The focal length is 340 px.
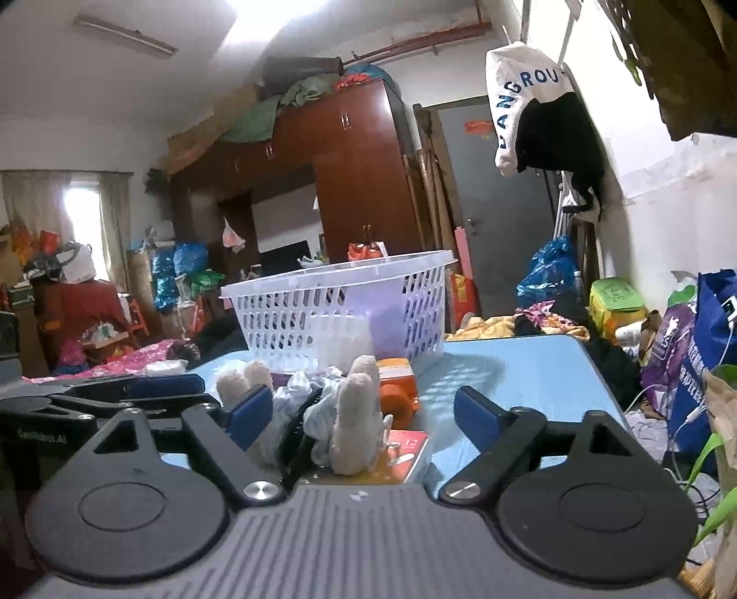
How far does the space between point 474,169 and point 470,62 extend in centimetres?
115.8

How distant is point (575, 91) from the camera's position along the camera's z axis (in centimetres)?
104.5

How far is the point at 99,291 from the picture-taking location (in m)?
2.423

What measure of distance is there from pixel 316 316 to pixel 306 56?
361.1cm

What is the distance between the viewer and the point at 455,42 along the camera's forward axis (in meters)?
2.451

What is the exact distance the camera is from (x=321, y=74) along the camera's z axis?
8.256 ft

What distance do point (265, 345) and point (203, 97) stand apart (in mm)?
3983

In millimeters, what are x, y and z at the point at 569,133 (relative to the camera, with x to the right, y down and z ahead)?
(793, -689, 1042)

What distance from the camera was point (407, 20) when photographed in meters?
2.414

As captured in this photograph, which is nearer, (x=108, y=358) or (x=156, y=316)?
(x=108, y=358)

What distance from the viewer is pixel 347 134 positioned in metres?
2.496

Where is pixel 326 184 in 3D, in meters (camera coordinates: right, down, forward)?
(-0.321, -1.026, 2.660)

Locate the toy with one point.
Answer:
(354,414)

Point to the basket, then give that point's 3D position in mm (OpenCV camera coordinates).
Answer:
[341,303], at (-24, -6, 329)

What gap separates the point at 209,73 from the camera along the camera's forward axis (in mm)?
2667

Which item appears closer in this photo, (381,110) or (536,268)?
(536,268)

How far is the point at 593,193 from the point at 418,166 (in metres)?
1.804

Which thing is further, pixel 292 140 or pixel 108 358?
pixel 292 140

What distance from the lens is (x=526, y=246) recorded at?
98.44 inches
